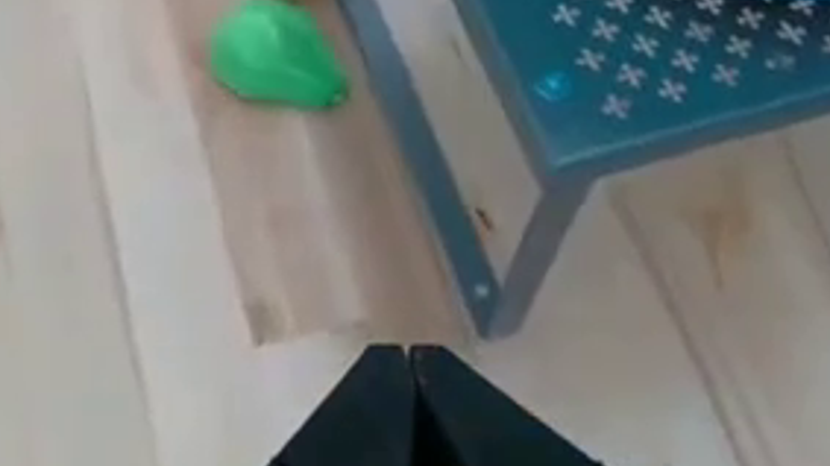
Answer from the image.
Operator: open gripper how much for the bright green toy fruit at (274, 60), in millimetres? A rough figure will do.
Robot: 54
